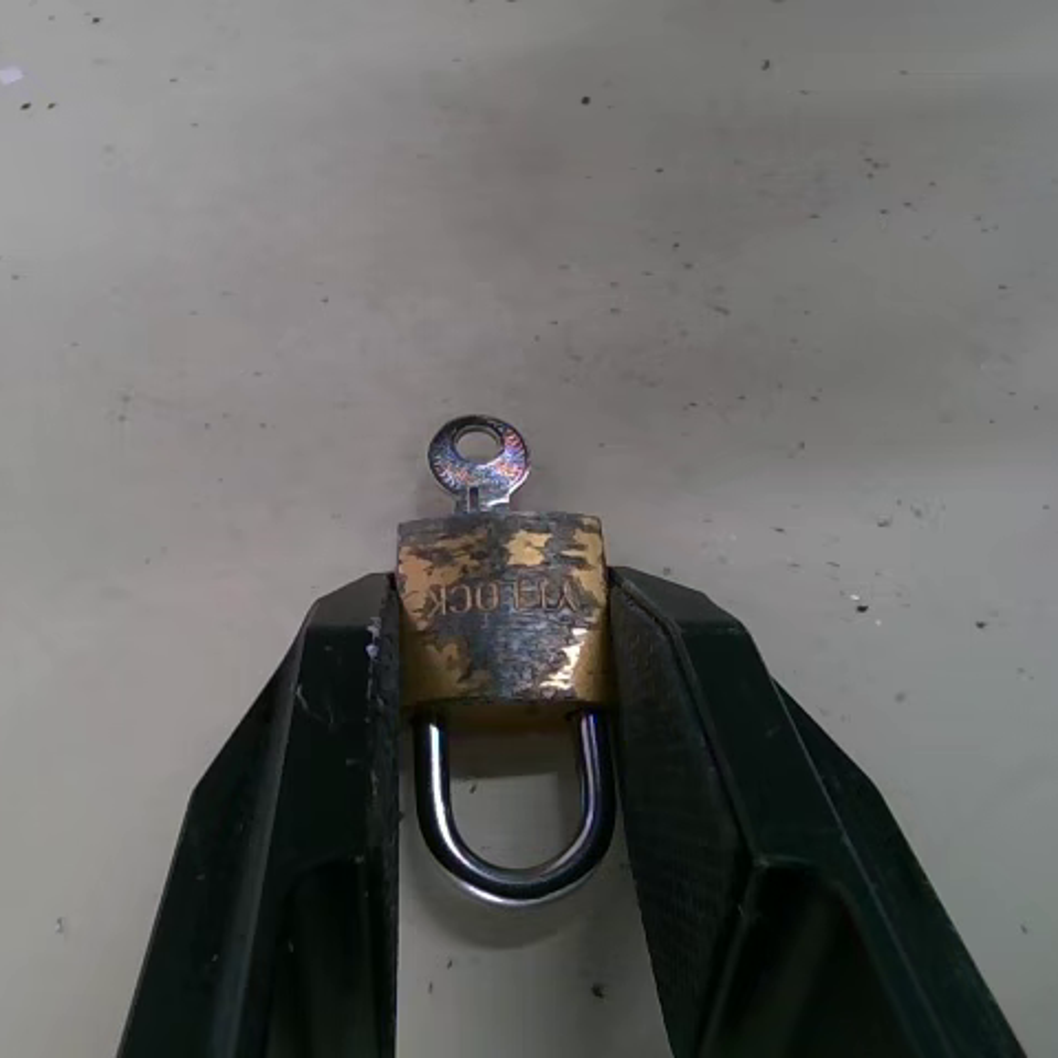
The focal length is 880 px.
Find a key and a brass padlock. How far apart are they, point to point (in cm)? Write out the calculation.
Key: at (477, 463), depth ≈ 10.9 cm
Brass padlock: at (503, 611), depth ≈ 9.2 cm
Difference across the image ≈ 1.7 cm
Depth difference = 10.9 - 9.2 = 1.7 cm
Distance = √(difference across the image² + depth difference²) = √(1.7² + 1.7²) = 2.4 cm
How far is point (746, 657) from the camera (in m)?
0.073
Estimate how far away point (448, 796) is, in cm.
8.9
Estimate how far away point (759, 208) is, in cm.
13.3
